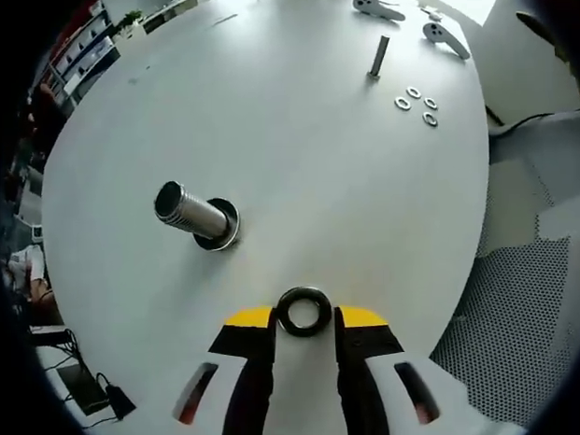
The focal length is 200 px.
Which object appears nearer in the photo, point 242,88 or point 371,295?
point 371,295

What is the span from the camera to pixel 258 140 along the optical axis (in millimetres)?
156

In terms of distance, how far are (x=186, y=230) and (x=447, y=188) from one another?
201mm

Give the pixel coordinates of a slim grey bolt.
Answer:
(378,56)

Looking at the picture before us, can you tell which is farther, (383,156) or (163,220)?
(383,156)

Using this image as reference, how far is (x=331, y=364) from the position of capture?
10.9cm

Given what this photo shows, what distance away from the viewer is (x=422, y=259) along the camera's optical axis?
0.122 metres

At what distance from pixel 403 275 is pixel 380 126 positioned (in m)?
0.130

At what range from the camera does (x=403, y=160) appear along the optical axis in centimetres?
14.3

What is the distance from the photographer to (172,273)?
0.133 meters

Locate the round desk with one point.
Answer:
(296, 143)

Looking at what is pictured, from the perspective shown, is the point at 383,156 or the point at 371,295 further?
the point at 383,156

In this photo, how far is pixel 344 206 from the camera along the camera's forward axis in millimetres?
137

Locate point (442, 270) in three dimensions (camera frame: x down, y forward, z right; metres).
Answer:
(0.042, 0.118, 0.120)

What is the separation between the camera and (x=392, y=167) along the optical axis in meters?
0.142

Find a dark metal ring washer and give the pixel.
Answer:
[304,311]

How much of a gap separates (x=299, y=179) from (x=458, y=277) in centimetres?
15.7

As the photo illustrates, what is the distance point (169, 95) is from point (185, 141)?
0.109 metres

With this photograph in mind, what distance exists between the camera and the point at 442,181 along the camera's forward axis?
0.136 meters

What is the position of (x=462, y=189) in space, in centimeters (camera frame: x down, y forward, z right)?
(-2.7, 13.3, 16.3)
